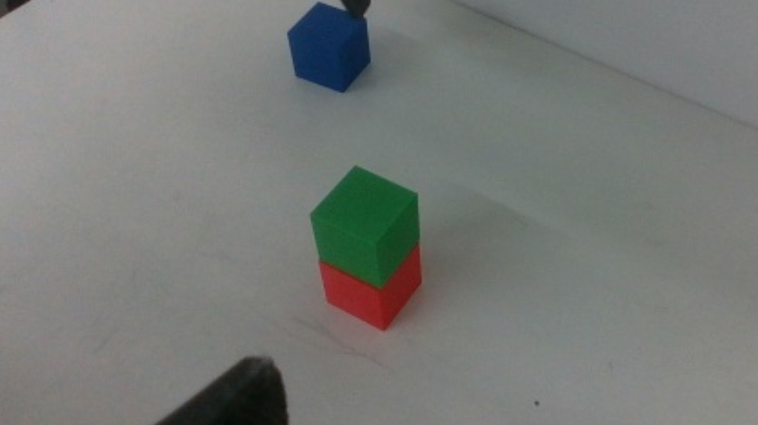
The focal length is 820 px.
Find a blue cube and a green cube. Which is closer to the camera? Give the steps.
Blue cube: at (331, 33), depth ~ 70.9 cm
Green cube: at (362, 218), depth ~ 51.9 cm
Compare the depths: 51.9 < 70.9
Closer: green cube
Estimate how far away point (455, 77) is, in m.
0.76
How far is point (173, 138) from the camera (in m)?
0.69
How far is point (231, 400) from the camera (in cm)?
9.8
